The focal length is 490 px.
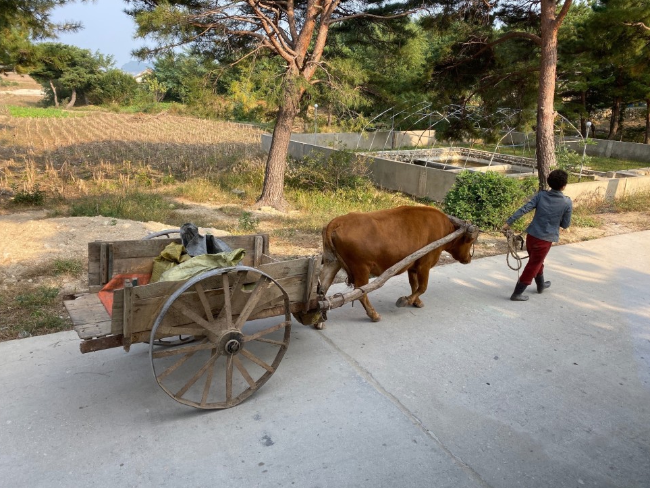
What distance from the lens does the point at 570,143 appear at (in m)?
23.8

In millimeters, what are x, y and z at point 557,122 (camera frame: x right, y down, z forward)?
(11248, -5869, 23785)

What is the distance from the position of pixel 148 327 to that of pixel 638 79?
24.5m

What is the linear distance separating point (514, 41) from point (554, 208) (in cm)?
969

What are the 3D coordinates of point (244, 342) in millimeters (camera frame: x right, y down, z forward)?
(-593, 722, 3633)

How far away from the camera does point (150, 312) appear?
336cm

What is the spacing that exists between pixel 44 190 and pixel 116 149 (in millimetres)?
7776

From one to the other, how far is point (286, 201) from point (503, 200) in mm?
4871

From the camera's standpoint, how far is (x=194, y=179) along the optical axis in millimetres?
13480

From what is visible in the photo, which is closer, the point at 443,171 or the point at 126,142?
the point at 443,171

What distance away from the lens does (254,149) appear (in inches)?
790

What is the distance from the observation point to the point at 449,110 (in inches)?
667

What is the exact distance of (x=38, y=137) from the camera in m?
21.4

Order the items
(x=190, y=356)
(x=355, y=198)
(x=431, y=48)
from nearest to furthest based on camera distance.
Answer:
(x=190, y=356) < (x=355, y=198) < (x=431, y=48)

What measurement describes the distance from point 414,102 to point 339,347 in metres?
12.8

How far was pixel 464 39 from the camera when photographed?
40.2ft

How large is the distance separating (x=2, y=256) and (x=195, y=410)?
4454 mm

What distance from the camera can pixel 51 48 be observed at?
14601 millimetres

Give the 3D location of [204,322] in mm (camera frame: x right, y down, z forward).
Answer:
(-848, 557, 3501)

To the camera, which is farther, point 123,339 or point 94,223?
point 94,223

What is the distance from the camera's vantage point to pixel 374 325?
17.0 feet

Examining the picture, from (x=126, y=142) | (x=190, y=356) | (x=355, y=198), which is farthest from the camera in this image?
(x=126, y=142)

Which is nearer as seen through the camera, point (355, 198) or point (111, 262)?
point (111, 262)
